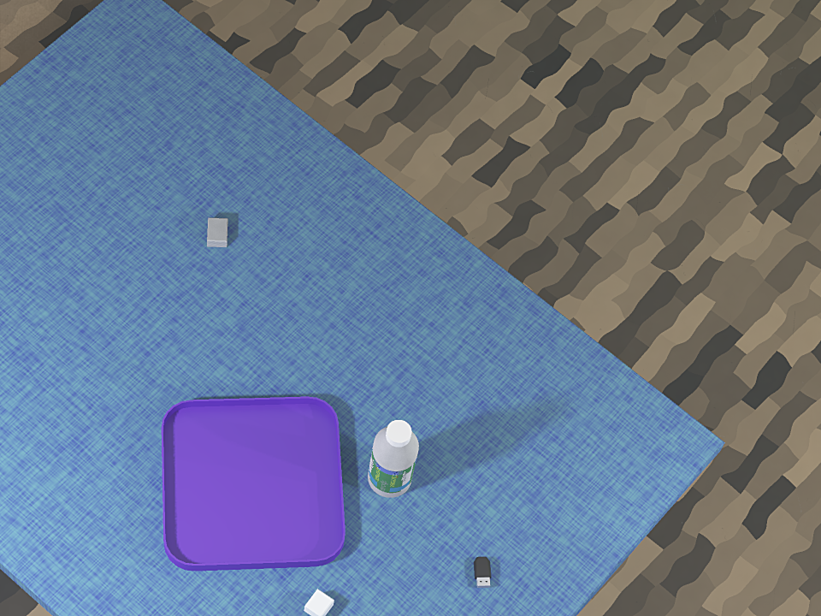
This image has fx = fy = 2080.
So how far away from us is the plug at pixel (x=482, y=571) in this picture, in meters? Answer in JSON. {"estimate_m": 2.56}
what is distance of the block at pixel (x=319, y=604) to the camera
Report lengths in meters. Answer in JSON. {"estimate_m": 2.51}
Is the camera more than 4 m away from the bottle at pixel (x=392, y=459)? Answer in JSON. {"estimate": false}
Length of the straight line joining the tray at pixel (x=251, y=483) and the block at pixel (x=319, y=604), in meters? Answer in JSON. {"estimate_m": 0.18}
